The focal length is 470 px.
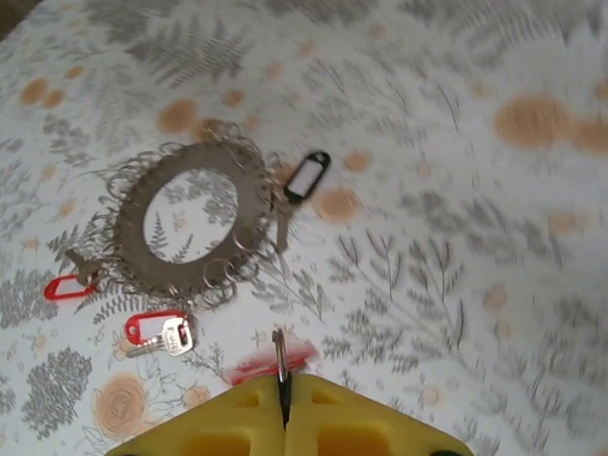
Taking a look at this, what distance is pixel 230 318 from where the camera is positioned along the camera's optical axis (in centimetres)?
32.0

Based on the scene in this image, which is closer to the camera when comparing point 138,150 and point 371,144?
point 371,144

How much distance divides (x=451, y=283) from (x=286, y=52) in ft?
0.85

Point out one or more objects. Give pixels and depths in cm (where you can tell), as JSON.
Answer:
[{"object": "small black oval tag", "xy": [307, 174], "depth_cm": 35.3}, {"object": "floral-patterned table", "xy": [515, 246], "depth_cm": 29.0}, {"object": "large round silvery-grey keyring", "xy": [134, 227]}, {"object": "tiny red-headed key", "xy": [277, 361]}]

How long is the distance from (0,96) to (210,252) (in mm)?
387

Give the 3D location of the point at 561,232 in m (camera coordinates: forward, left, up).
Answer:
(0.287, -0.154, -0.002)

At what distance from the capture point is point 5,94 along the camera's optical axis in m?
0.53

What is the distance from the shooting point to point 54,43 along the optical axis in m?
0.55

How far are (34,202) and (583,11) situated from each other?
0.49 meters

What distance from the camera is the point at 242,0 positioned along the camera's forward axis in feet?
1.57

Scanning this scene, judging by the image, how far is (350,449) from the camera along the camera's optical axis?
74 mm

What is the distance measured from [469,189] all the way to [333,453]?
0.27 metres

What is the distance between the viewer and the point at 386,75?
1.244ft

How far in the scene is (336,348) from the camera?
292mm

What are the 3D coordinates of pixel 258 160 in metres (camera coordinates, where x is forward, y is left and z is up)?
(0.374, 0.037, 0.054)

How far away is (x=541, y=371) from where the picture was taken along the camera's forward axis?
256 millimetres

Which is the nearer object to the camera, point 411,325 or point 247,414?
point 247,414

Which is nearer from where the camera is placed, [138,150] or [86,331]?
[86,331]
